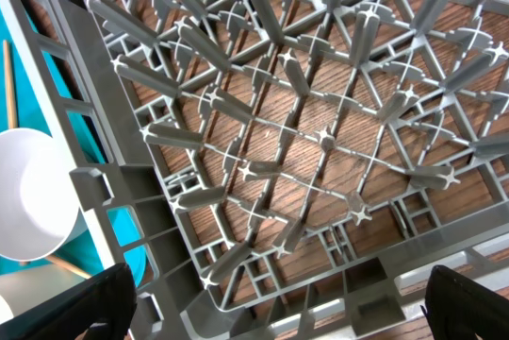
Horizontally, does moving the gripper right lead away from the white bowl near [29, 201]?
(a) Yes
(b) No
a
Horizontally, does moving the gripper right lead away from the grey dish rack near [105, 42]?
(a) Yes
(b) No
a
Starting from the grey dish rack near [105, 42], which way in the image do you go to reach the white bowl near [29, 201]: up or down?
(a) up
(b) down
b
